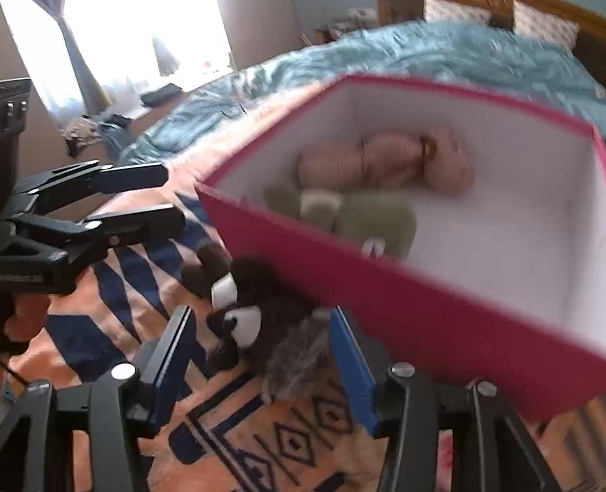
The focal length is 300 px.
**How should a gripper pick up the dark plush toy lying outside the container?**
Close the jaws gently around its soft body and lift it slowly, clear of the container's edge.

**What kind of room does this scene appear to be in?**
It appears to be a bedroom, with a bed and pillows in the background.

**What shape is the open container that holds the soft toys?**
A rectangular box

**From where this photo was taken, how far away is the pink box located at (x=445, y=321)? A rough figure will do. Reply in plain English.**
Looks like 13cm.

